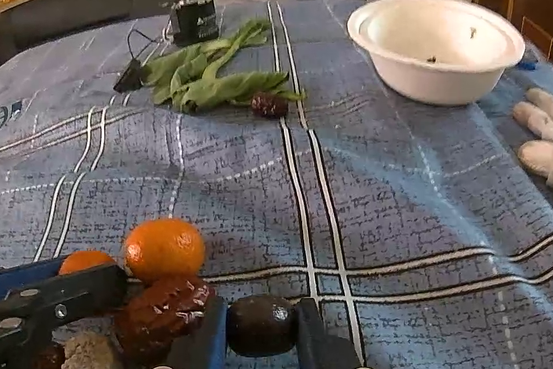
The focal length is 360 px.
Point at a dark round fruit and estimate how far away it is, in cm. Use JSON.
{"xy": [261, 327], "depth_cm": 12.2}
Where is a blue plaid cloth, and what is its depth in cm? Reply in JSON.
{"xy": [407, 221], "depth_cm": 15.9}
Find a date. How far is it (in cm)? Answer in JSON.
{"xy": [268, 104], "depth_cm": 25.0}
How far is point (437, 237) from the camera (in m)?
0.151
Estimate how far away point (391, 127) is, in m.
0.223
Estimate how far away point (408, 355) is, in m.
0.124
